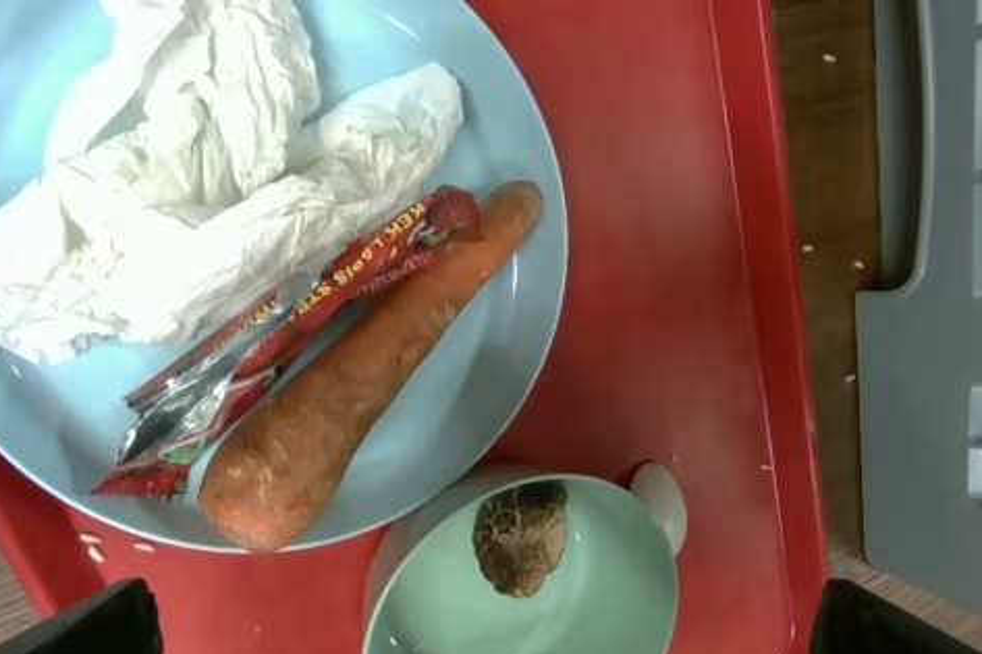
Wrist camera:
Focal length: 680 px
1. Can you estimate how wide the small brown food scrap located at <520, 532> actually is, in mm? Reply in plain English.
Around 32 mm across.
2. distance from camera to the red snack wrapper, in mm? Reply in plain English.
It's 173 mm away.
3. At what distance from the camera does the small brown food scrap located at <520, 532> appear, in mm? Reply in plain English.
237 mm.
